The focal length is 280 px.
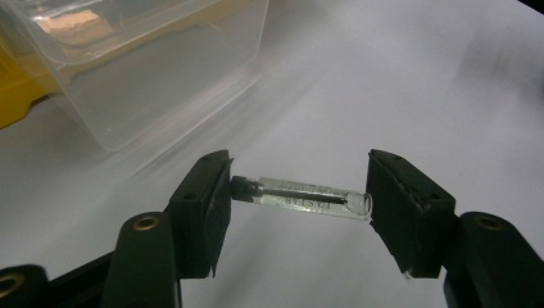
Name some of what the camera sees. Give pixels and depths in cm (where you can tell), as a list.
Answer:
- drawer (148,71): 19.9 cm
- white tabletop (397,82): 24.5 cm
- small clear glass vial (308,196)

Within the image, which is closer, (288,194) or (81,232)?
(288,194)

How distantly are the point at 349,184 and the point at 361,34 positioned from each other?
0.166m

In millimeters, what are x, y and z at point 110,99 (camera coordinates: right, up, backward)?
(-106, 36, -182)

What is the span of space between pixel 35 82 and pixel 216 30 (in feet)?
0.438

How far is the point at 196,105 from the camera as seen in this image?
192 millimetres

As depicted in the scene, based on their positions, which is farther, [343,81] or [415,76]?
[415,76]

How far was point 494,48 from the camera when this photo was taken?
30.4 centimetres

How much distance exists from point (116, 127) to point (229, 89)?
3.13 inches

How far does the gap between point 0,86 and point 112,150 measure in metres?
0.061

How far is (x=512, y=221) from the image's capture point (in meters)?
0.195

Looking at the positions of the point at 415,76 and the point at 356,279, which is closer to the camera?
the point at 356,279

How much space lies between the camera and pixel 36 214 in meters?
0.141

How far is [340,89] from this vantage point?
0.227m

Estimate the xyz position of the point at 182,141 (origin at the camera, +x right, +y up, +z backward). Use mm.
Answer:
(-57, 8, -177)

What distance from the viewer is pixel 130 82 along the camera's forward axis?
0.191 metres

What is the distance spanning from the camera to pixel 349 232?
0.550 feet

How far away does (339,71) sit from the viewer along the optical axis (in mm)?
238
